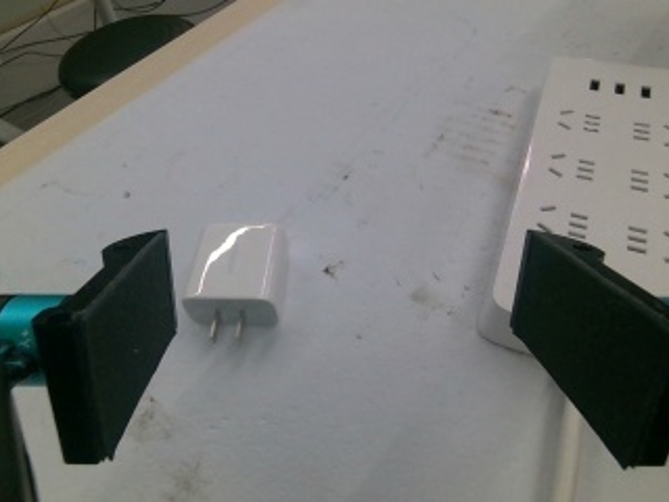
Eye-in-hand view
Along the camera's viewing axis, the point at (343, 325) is 9.2 in out.
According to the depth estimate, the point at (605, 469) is 7.4 in from the camera.
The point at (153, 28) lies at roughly 37.6 in from the camera.
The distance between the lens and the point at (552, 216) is 9.1 in.
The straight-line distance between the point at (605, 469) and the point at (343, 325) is 4.8 in.
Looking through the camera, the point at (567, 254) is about 3.5 in away.
